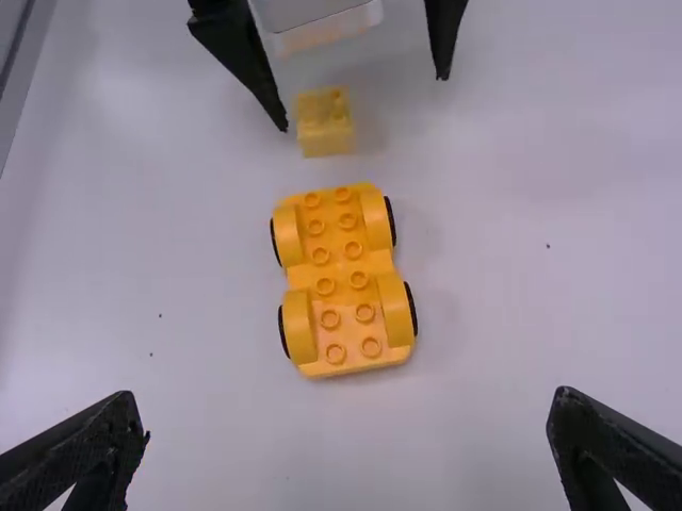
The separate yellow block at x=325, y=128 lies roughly 18.0 centimetres from the fingertips.
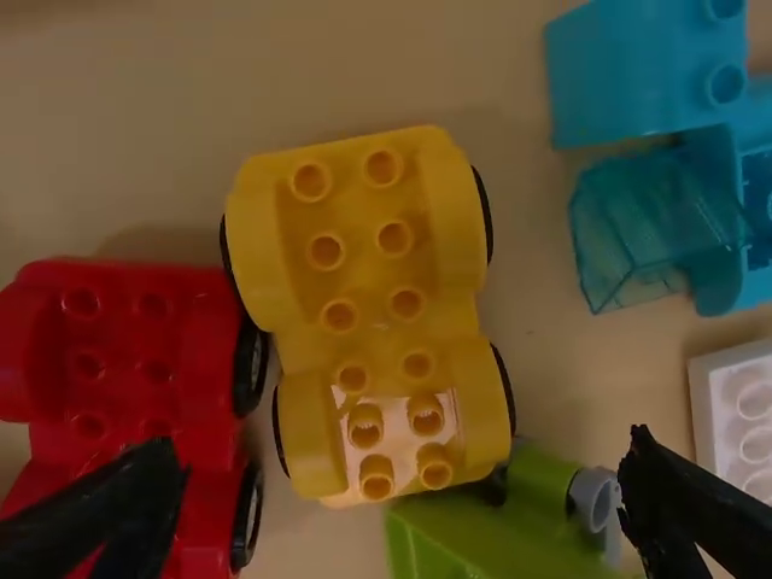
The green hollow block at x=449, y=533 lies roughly 4.8 centimetres from the fingertips.
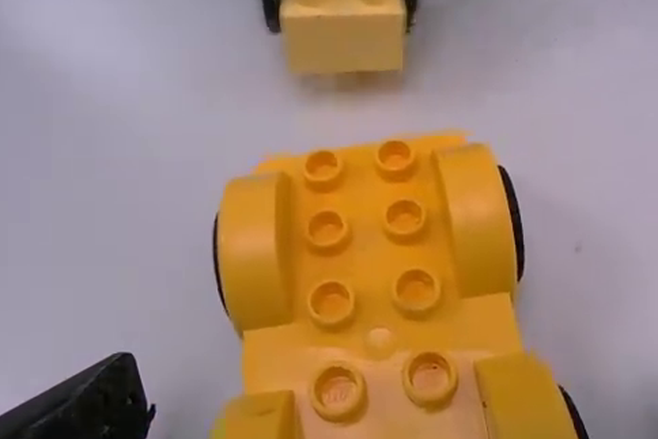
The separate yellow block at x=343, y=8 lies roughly 9.4 centimetres from the fingertips.
